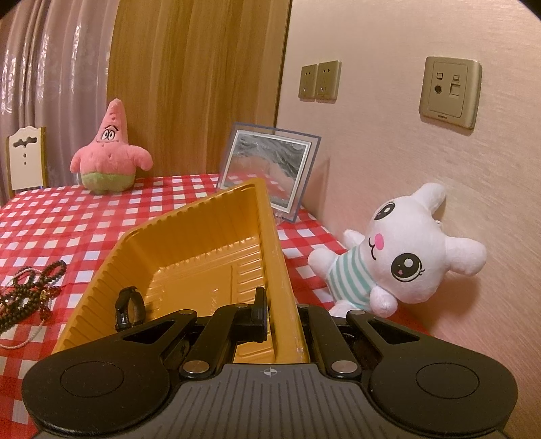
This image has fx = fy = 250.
Q: Given the beige socket plate located at (449, 91) and the pale pink textured wall located at (422, 162), return the one closer to the camera.
A: the beige socket plate
Q: What's the distance from my viewpoint to the point at (330, 31)?
A: ~39.5 centimetres
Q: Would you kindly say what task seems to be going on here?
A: The black gripper seems to be handling or reaching toward a tan, open container.
Q: how far away is the beige socket plate located at (449, 91) from the pale pink textured wall located at (422, 162)
A: ~10.0 centimetres
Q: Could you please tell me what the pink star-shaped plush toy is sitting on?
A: A red and white checkered tablecloth
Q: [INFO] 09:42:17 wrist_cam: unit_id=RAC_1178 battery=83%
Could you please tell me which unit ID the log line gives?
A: The log line gives the unit ID as RAC_1178.
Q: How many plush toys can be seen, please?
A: Two plush toys
Q: Camera-to-point at (226, 78) range?
A: ~59.6 centimetres
